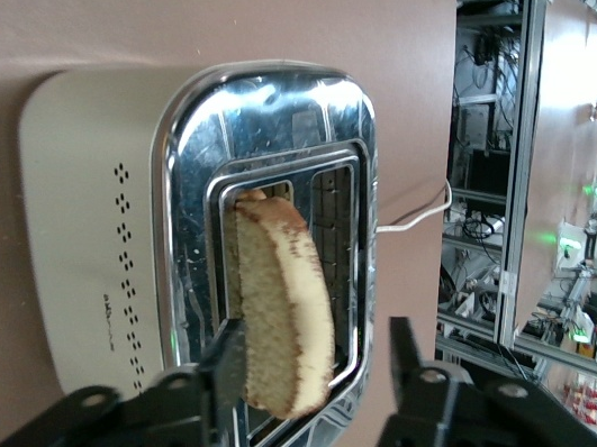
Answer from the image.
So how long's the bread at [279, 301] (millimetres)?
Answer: ~94 millimetres
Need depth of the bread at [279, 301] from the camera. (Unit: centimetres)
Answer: ~17.6 centimetres
